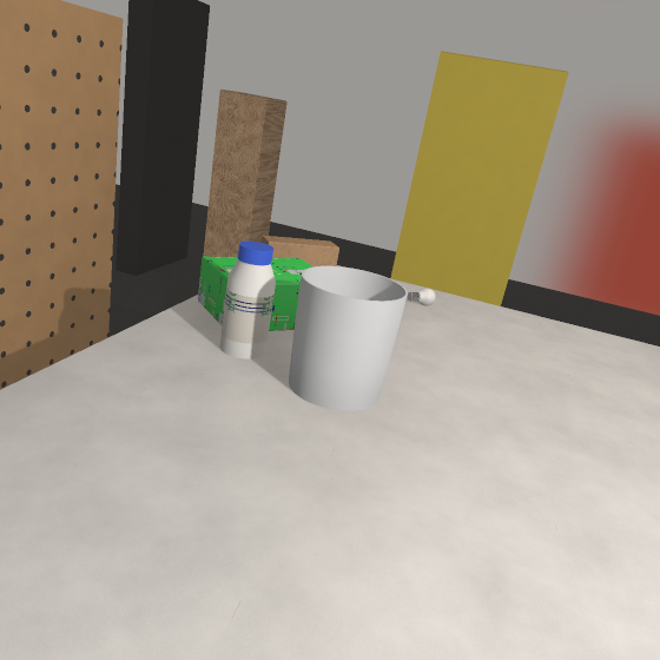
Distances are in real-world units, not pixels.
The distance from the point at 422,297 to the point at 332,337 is 0.341 m.
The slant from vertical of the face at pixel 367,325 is 2 degrees.
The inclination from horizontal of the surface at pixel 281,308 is 90 degrees.
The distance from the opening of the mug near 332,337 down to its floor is 0.089 m.
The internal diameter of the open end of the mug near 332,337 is 0.083 m.
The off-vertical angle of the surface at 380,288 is 1 degree.
